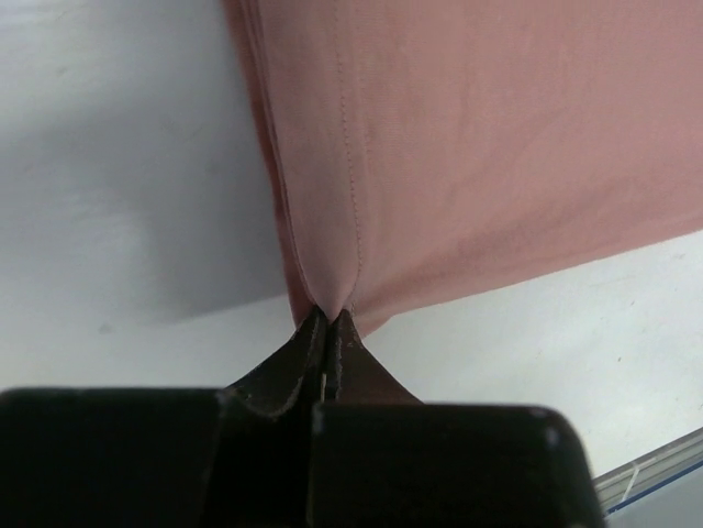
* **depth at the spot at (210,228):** 13.7cm
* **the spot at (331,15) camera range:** 11.5cm
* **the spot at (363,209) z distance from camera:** 14.7cm
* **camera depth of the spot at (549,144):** 16.6cm
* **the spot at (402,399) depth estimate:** 7.7cm
